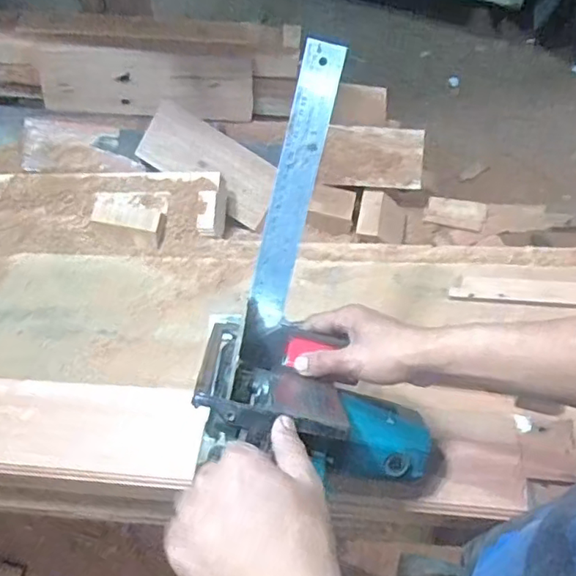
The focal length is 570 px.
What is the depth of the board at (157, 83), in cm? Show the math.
Edges: (40, 76), (252, 89)
Real span ~ 38.3 cm
Span in pixels = sqrt((252 - 40)**2 + (89 - 76)**2) = 212 px
Distance = focal length * real span / span in pixels = 570 * 38.3 / 212 = 103.0 cm
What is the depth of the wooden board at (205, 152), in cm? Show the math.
Edges: (149, 125), (269, 202)
Real span ~ 24.5 cm
Span in pixels = sqrt((269 - 149)**2 + (202 - 125)**2) = 143 px
Distance = focal length * real span / span in pixels = 570 * 24.5 / 143 = 97.7 cm
